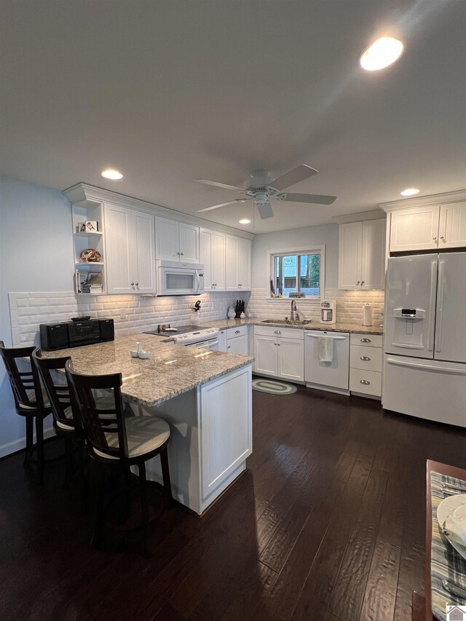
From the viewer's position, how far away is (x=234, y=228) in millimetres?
4648

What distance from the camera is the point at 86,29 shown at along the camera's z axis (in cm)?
106

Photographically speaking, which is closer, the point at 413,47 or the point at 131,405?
the point at 413,47

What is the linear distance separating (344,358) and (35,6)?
399 cm

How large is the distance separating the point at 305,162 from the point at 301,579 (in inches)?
105

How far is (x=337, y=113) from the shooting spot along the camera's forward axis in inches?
61.6

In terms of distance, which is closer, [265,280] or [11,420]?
[11,420]

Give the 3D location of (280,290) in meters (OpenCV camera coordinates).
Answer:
(0.88, -0.38, 5.11)

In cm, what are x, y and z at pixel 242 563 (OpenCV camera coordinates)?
(5, 137, 150)

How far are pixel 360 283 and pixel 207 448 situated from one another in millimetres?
3113

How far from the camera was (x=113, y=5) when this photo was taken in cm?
97

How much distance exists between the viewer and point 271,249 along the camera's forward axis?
16.6ft

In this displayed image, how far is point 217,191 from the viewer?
2.85m

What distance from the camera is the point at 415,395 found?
3.13 metres

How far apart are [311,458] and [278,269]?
3.38 meters

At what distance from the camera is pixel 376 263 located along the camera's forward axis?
3.76m

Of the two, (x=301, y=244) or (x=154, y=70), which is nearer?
(x=154, y=70)

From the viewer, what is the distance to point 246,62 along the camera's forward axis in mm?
1223

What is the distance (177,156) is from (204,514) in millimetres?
2529

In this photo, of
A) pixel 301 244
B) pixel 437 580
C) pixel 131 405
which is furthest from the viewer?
pixel 301 244

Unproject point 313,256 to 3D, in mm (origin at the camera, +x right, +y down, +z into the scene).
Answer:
(1364, -913, 4699)

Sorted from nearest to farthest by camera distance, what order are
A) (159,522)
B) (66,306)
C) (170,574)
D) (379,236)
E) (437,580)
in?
(437,580) → (170,574) → (159,522) → (66,306) → (379,236)

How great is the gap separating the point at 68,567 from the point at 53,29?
2.49 m
